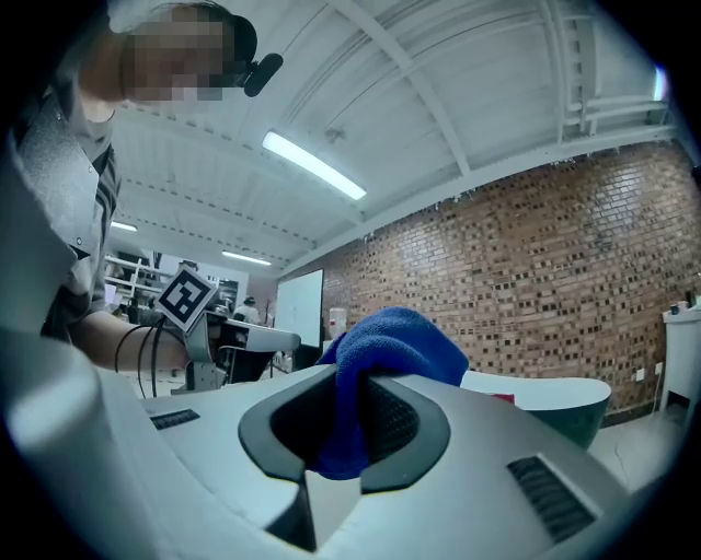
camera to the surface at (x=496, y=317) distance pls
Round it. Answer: About 122 centimetres.
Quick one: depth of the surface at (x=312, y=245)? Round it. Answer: About 415 centimetres.
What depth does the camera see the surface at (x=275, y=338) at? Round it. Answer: About 21 centimetres.
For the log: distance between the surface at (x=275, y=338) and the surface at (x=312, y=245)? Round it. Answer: About 415 centimetres.
